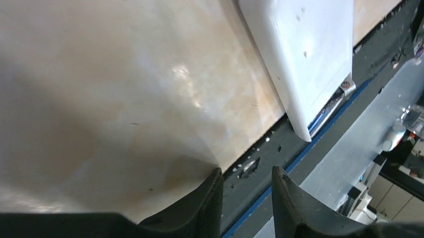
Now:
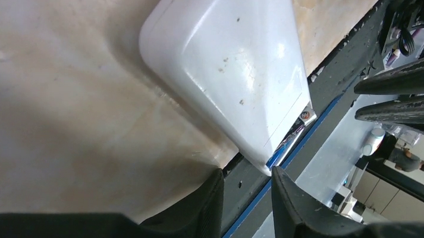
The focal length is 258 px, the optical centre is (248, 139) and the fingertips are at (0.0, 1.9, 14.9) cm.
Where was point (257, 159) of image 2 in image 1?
[302, 118]
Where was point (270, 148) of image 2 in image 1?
[313, 111]
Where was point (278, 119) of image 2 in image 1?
[325, 82]
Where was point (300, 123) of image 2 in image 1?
[340, 92]
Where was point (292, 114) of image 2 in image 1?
[335, 81]
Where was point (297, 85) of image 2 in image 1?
[345, 51]
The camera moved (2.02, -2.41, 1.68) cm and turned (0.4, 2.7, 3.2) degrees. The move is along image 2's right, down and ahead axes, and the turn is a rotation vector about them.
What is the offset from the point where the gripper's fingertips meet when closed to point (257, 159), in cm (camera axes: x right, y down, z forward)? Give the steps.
Match in image 1: (302, 118)
Lens distortion: small
Corrected for the turn = (302, 118) rotated by (-0.4, -2.7, -3.2) degrees = (288, 117)
Disparity in y = 117 - 159 = -42 px
Pixels from centre = 117 - 139 = -22 px
Depth = (focal length * move down - pixels from centre * move ahead) / disparity = (258 * (-2.41) - (-22) * 1.68) / (-42) = (-621.78 - (-36.96)) / (-42) = -584.82 / (-42) = 13.9 cm
Right of the camera = (x - centre x) * depth / focal length = (257 - 248) * 13.9 / 258 = 0.5 cm
Down from the camera = (y - centre y) * depth / focal length = (159 - 139) * 13.9 / 258 = 1.1 cm
From the fingertips = (right, down, depth) - fingertips = (0.5, 1.1, 13.9) - (0.0, 1.9, 14.9) = (0.5, -0.8, -1.0) cm
Would closing now pinch that exact spot? maybe
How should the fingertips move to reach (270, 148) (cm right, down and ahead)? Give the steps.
Match in image 1: (313, 111)
Lens distortion: small
Corrected for the turn = (313, 111) rotated by (-0.4, -2.7, -3.2) degrees = (299, 110)
Disparity in y = 110 - 148 = -38 px
Pixels from centre = 110 - 139 = -29 px
Depth = (focal length * move down - pixels from centre * move ahead) / disparity = (258 * (-2.41) - (-29) * 1.68) / (-38) = (-621.78 - (-48.72)) / (-38) = -573.06 / (-38) = 15.1 cm
Right of the camera = (x - centre x) * depth / focal length = (270 - 248) * 15.1 / 258 = 1.3 cm
Down from the camera = (y - centre y) * depth / focal length = (148 - 139) * 15.1 / 258 = 0.5 cm
From the fingertips = (right, down, depth) - fingertips = (1.3, 0.5, 15.1) - (0.0, 1.9, 14.9) = (1.3, -1.4, 0.2) cm
Would closing now pinch that exact spot? maybe
